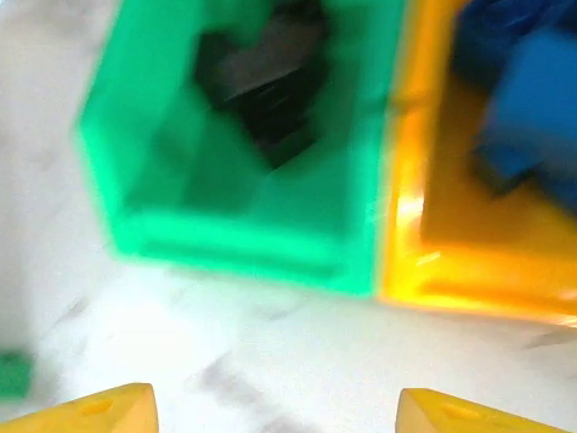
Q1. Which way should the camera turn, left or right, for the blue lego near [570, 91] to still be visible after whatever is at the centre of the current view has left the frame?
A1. right

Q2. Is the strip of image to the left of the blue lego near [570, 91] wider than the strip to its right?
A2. yes

